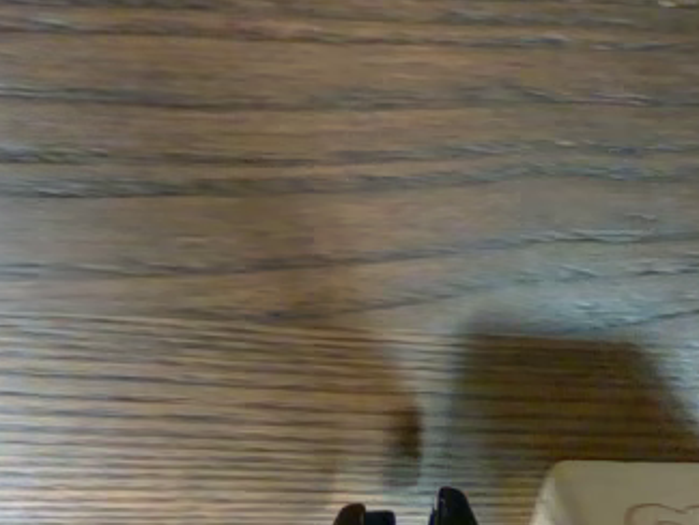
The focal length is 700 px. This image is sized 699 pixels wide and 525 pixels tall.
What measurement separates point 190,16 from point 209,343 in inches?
1.55

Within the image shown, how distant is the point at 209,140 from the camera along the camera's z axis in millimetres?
81

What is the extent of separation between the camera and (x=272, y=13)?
7.6cm

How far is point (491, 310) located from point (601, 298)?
0.59 inches

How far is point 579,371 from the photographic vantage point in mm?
96

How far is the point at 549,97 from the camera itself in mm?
82

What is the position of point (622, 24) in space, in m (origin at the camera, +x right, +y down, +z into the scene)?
(0.031, -0.027, 0.079)

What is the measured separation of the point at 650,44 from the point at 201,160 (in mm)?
54

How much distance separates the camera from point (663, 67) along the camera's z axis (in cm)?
8.1

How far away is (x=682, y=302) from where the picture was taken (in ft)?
0.31

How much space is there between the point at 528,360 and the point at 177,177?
52mm

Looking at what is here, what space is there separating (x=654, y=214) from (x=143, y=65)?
2.52 inches

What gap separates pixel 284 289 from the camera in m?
0.09

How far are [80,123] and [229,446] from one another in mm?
46

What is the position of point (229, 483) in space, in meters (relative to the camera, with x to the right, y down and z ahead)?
(-0.017, 0.032, 0.099)

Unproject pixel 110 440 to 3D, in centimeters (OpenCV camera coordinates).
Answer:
(-3.2, 2.4, 9.5)

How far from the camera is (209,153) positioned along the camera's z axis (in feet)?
0.27

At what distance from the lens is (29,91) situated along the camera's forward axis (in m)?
0.08

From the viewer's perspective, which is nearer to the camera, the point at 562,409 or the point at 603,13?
the point at 603,13
